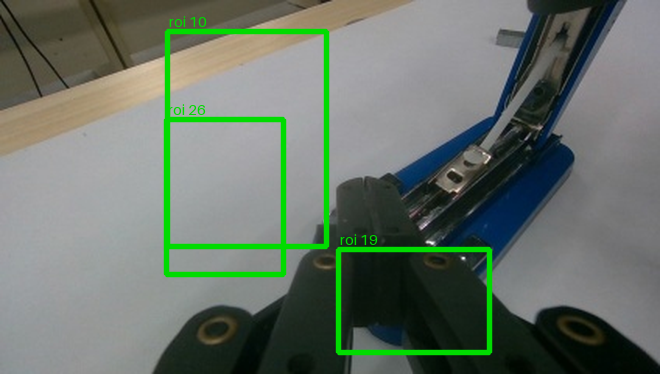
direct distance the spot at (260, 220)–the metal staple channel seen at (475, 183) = 92 mm
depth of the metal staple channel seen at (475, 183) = 130 mm
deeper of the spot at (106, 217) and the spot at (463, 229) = the spot at (106, 217)
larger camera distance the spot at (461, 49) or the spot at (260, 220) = the spot at (461, 49)
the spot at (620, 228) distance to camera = 147 mm
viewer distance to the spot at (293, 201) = 160 mm
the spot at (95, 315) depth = 124 mm
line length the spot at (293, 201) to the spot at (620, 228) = 146 mm
